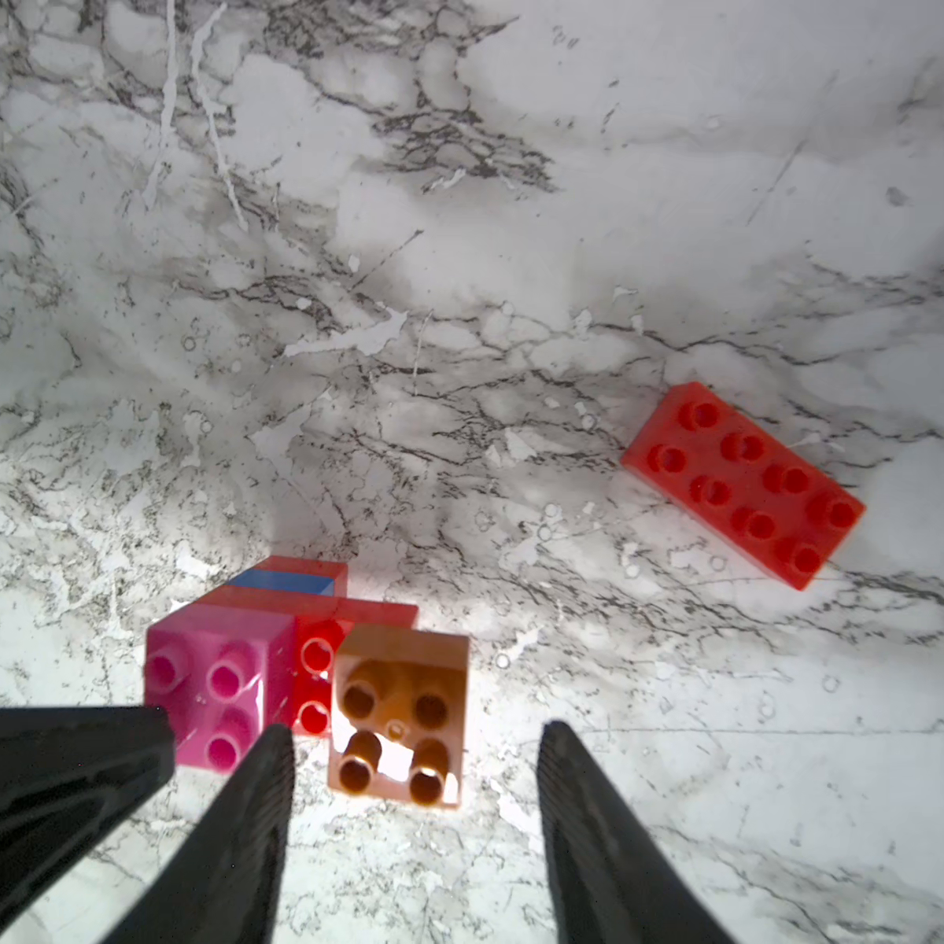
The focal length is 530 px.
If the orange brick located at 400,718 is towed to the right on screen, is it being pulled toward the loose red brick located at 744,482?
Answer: Yes.
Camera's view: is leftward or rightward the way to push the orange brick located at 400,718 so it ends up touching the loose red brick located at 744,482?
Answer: Rightward.
